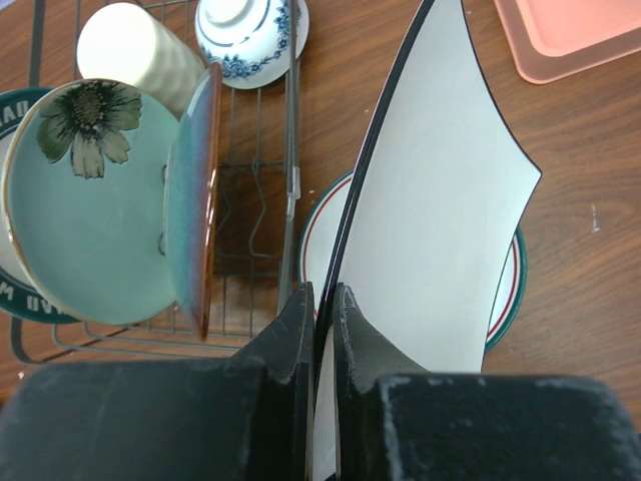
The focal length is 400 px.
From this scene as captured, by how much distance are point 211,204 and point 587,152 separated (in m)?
0.320

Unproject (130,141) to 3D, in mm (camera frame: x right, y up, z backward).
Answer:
(-172, 91, -339)

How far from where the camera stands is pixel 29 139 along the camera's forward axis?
25.0 centimetres

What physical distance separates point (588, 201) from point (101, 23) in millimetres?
456

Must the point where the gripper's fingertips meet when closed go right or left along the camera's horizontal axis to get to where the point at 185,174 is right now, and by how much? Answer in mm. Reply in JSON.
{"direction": "left", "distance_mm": 82}

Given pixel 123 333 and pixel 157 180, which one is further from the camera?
pixel 123 333

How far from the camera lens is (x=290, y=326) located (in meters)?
0.102

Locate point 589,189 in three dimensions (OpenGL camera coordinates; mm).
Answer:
(225, 49, -337)

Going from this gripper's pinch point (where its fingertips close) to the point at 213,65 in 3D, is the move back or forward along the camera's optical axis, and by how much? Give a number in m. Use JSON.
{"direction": "forward", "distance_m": 0.100}

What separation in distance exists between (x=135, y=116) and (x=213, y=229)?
18.9cm

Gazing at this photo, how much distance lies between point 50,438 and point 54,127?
31.2cm

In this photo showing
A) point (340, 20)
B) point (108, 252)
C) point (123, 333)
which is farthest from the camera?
point (123, 333)

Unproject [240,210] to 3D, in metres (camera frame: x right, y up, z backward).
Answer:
(-0.093, 0.038, -0.420)

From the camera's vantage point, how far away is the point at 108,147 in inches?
12.58

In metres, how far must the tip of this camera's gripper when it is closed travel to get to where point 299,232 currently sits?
0.247

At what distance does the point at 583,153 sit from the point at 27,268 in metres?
0.435

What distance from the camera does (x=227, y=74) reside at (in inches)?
15.14

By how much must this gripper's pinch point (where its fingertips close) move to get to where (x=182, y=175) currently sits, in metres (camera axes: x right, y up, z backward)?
(-0.085, 0.060, -0.085)

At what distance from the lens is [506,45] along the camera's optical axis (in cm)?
36.2

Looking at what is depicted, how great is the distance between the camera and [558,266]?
33.9cm

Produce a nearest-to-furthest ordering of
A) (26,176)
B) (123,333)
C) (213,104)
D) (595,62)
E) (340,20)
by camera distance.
(213,104) < (26,176) < (595,62) < (340,20) < (123,333)

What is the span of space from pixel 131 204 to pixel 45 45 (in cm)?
34.7

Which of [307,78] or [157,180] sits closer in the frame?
[157,180]

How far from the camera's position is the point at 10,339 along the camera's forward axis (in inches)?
19.50

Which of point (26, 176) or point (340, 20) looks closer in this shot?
point (26, 176)

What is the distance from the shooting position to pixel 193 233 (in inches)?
8.84

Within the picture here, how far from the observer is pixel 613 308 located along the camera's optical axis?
326 mm
